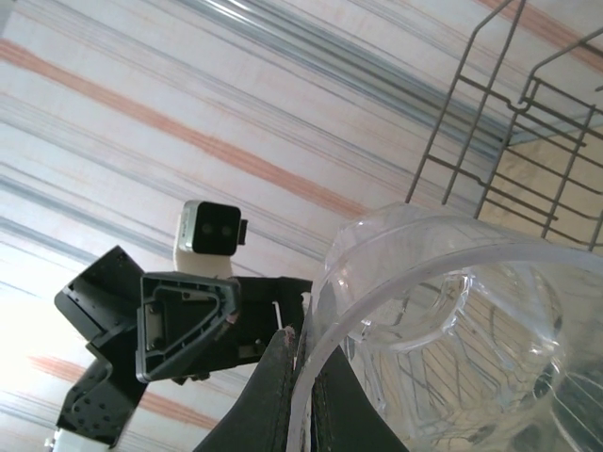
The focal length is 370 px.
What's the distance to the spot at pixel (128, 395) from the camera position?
approximately 13.0 inches
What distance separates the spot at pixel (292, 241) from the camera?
approximately 29.4 inches
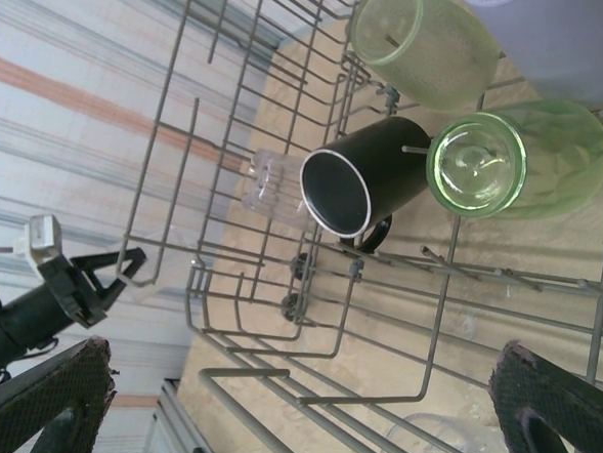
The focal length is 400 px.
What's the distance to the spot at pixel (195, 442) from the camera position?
approximately 25.7 inches
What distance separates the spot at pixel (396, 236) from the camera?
approximately 16.9 inches
